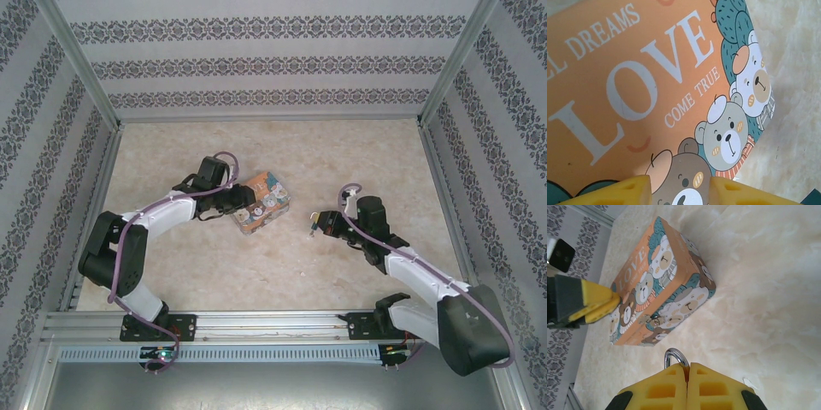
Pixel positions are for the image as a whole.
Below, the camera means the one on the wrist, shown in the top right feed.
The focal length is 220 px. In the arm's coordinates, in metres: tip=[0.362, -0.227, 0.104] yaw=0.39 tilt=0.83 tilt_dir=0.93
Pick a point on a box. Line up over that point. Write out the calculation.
Box: pixel (615, 83)
Spot straight below the gripper: (659, 177)
Gap right in the picture ≈ -0.022 m
Gap up in the picture ≈ 0.044 m
Picture right, in the arm's axes = (cos(yaw), sin(yaw)) = (cos(0.39), sin(0.39)) = (0.925, 0.380)
Picture up, in the arm's axes = (-sin(yaw), cos(yaw)) = (-0.380, 0.925)
Move = gap right · picture right + gap up · picture up = -0.022 · (0.925, 0.380) + 0.044 · (-0.380, 0.925) = (-0.037, 0.032) m
Target = tip + move = (0.362, -0.227) + (-0.037, 0.032) = (0.325, -0.195) m
Distance to move = √((-0.037)² + 0.032²) = 0.049 m
Lined up before the move (within 0.02 m)? 0.049 ≥ 0.02, so no
